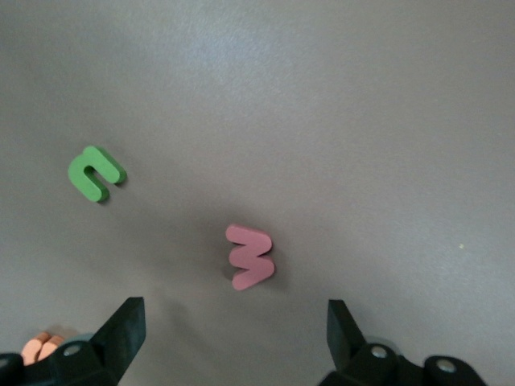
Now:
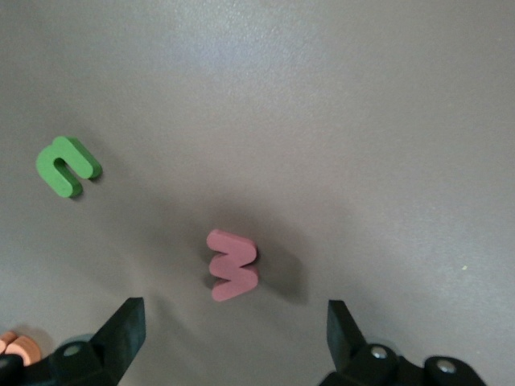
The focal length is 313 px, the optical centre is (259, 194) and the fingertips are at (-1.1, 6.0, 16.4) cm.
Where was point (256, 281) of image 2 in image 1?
[273, 269]
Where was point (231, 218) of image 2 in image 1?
[246, 212]
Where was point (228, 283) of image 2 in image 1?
[247, 272]
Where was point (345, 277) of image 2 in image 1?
[346, 270]
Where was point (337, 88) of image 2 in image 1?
[335, 90]
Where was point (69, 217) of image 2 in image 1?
[98, 220]
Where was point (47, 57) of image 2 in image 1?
[76, 77]
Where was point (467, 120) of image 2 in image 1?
[452, 112]
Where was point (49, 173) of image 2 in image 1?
[80, 180]
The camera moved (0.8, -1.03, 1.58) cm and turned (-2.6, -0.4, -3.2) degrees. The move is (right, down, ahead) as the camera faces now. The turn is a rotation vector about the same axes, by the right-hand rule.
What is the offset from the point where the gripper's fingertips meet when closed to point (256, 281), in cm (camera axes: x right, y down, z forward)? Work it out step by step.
Same point in image 1: (273, 269)
Lens distortion: small
Corrected for the turn = (273, 269) rotated by (2.6, 0.4, 3.2) degrees = (271, 255)
Parallax in y = 255 − 281 = -26 px
Pixels from centre = 255 − 194 = 61 px
Depth = (focal length × move down − pixels from centre × move ahead) ÷ parallax = (313 × (-1.03) − 61 × 1.58) ÷ (-26) = (-322.39 − 96.38) ÷ (-26) = -418.77 ÷ (-26) = 16.1 cm
Right of the camera = (x − centre x) × depth ÷ focal length = (256 − 259) × 16.1 ÷ 313 = -0.2 cm
Down from the camera = (y − centre y) × depth ÷ focal length = (281 − 194) × 16.1 ÷ 313 = 4.5 cm
From the fingertips = (right, down, depth) − fingertips = (-0.2, 4.5, 16.1) − (-1.1, 6.0, 16.4) = (0.9, -1.5, -0.3) cm
Would the fingertips close on that exact spot? maybe
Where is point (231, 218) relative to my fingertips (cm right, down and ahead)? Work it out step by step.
Same point in image 1: (246, 212)
Lens distortion: small
Corrected for the turn = (246, 212) rotated by (2.6, 0.4, 3.2) degrees = (248, 197)
Parallax in y = 197 − 218 = -21 px
Pixels from centre = 197 − 194 = 3 px
Depth = (focal length × move down − pixels from centre × move ahead) ÷ parallax = (313 × (-1.03) − 3 × 1.58) ÷ (-21) = (-322.39 − 4.74) ÷ (-21) = -327.13 ÷ (-21) = 15.6 cm
Right of the camera = (x − centre x) × depth ÷ focal length = (231 − 259) × 15.6 ÷ 313 = -1.4 cm
Down from the camera = (y − centre y) × depth ÷ focal length = (218 − 194) × 15.6 ÷ 313 = 1.2 cm
From the fingertips = (right, down, depth) − fingertips = (-1.4, 1.2, 15.6) − (-1.1, 6.0, 16.4) = (-0.3, -4.8, -0.8) cm
Would the fingertips close on that exact spot? no
